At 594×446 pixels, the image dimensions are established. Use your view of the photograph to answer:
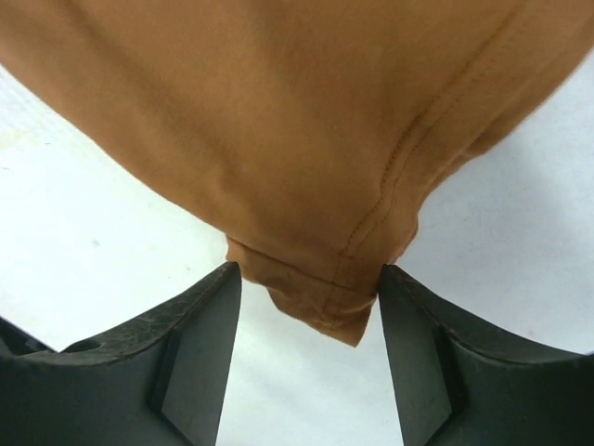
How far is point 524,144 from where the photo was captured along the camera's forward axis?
131mm

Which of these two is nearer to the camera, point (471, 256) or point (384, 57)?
point (384, 57)

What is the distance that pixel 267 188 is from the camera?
5.98 inches

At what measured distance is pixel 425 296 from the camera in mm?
105

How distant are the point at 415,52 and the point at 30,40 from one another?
0.119 metres

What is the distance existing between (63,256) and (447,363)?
0.181m

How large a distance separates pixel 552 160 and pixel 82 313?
0.227 metres

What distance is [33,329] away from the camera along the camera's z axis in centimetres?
22.9

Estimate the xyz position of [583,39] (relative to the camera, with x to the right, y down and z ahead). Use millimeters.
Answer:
(81, -52, 109)

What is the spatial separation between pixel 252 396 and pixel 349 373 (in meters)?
0.064

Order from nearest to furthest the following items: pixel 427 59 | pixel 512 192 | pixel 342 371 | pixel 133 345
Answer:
pixel 133 345 → pixel 427 59 → pixel 512 192 → pixel 342 371

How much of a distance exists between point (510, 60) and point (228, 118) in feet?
0.298

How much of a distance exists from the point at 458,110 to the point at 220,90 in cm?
7.8

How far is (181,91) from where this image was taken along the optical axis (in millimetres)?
136

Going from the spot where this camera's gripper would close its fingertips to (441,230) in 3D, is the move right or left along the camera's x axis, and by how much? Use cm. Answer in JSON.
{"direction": "right", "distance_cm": 5.2}

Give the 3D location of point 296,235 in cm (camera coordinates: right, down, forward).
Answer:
(0.0, 0.5, 15.8)

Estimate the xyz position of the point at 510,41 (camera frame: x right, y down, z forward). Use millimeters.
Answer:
(61, -52, 112)

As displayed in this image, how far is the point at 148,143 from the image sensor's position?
145mm

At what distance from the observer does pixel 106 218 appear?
0.174 meters

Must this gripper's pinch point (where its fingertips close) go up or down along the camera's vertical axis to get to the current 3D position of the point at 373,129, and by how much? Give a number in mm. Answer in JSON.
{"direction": "up", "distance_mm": 50}

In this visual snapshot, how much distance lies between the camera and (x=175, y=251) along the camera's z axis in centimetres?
18.0

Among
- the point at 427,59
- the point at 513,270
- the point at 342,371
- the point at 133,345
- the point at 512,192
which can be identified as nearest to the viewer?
the point at 133,345

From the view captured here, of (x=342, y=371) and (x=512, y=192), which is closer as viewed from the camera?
(x=512, y=192)

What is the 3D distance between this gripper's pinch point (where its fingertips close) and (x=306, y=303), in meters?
0.028

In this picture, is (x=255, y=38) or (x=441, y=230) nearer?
(x=255, y=38)

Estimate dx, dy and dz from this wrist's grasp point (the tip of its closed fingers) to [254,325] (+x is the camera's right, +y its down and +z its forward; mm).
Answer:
(-25, 33, 53)

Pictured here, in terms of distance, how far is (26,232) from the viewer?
0.186 metres
